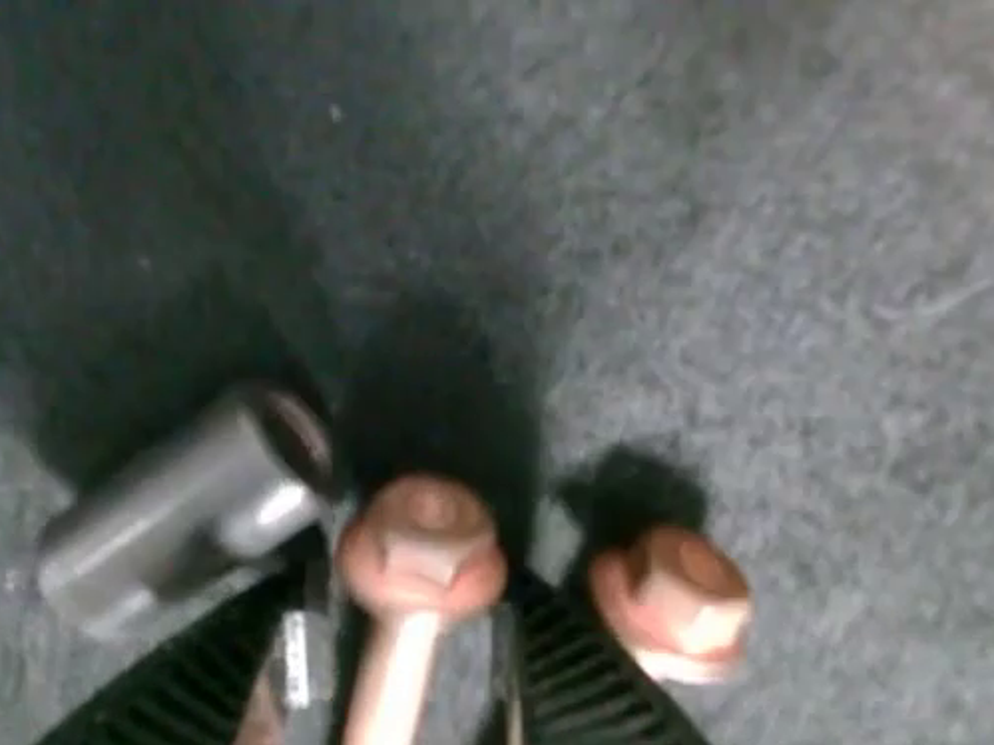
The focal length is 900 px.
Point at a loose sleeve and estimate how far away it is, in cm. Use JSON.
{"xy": [168, 526], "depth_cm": 11.1}
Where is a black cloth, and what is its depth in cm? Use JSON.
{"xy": [795, 240], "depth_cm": 9.6}
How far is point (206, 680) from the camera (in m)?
0.104
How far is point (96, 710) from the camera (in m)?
0.098
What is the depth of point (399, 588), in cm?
11.1
